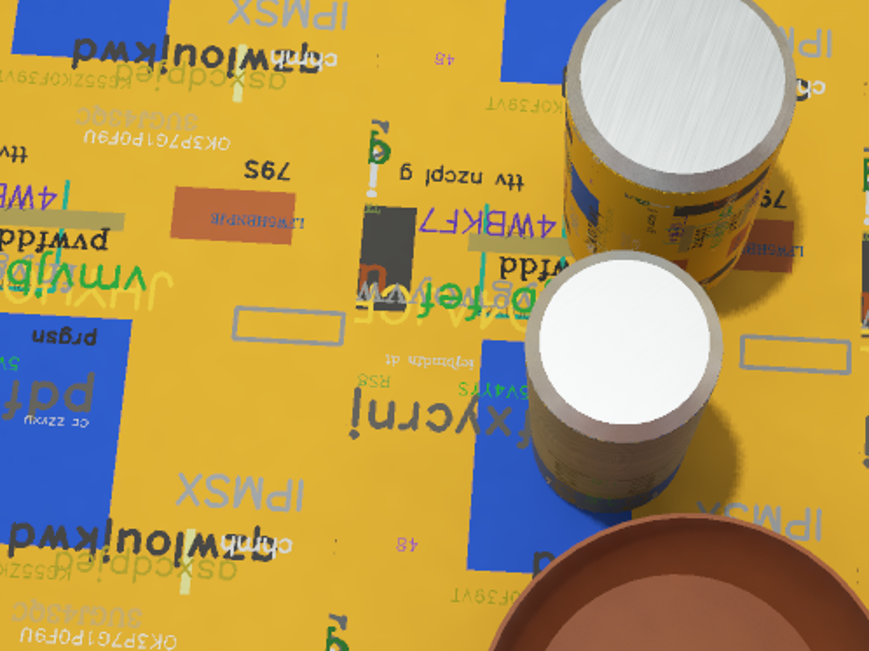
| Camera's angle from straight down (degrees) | 16 |
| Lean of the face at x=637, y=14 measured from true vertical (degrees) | 90 |
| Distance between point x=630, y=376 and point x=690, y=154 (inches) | 3 |
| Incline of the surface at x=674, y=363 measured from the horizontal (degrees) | 0 |
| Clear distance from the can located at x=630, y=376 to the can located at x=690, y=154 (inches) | 1 |
